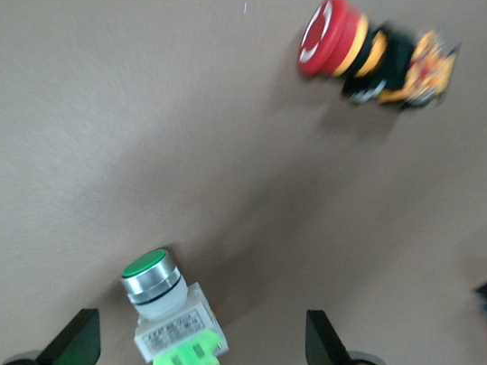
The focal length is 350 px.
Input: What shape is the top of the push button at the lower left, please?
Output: Round, like a disc
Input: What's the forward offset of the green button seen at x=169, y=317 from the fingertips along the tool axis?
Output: 1.7 centimeters
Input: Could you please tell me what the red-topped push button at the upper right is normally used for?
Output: It is normally pressed to stop a machine in an emergency.
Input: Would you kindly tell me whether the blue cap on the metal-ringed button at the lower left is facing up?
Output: The cap is green, not blue; it faces up.
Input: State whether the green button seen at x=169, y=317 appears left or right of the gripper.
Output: left
